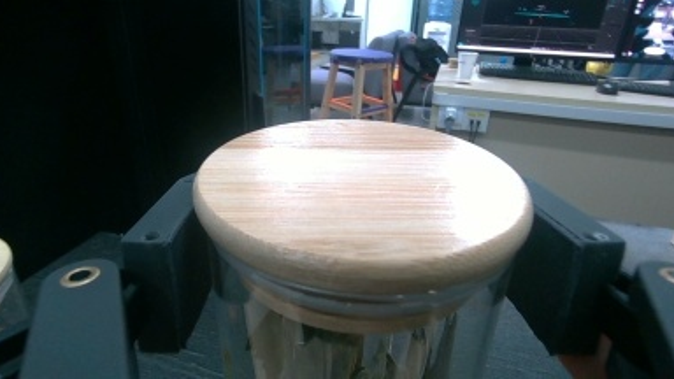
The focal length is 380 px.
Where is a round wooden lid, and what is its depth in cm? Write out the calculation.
Location: (358, 207)
Opposite edges: (195, 207), (530, 207)
Size in pixels = 530 - 195 = 335 px
Actual size: about 6.1 cm
Depth = focal length * actual size / size in pixels = 380 * 6.1 / 335 = 6.9 cm
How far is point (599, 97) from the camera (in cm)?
123.1
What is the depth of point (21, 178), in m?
1.07
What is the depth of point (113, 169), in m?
1.38
